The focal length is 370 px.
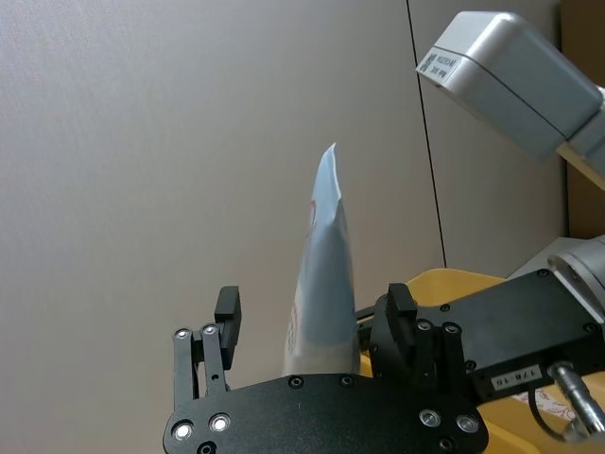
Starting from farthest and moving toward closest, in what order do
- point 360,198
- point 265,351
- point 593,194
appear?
point 593,194 → point 360,198 → point 265,351

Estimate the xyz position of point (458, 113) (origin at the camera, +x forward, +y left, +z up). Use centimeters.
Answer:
(61.3, -25.9, 19.0)

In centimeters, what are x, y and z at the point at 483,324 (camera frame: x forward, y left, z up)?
(17.3, -8.5, -4.5)

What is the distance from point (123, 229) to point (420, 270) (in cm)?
44.4

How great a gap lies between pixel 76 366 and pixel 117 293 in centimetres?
7.3

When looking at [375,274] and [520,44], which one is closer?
[520,44]

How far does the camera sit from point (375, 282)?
0.545 metres

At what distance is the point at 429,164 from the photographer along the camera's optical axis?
23.10 inches

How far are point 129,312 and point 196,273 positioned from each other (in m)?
0.073

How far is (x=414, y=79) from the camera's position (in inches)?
21.55

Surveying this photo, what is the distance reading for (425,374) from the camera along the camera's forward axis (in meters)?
0.146

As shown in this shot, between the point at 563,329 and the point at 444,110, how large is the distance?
51.3 cm

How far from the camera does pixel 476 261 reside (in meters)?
0.693

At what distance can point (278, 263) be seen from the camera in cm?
44.8

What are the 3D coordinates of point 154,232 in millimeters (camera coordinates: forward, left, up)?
(364, 144, -3)

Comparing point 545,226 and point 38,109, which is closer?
point 38,109

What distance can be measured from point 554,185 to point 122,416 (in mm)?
937

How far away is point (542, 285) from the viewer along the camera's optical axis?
0.173m

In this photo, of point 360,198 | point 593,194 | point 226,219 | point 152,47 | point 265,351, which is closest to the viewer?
point 152,47

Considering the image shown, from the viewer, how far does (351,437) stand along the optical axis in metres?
0.116

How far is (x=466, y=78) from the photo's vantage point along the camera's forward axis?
0.100 meters

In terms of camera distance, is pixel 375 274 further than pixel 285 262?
Yes
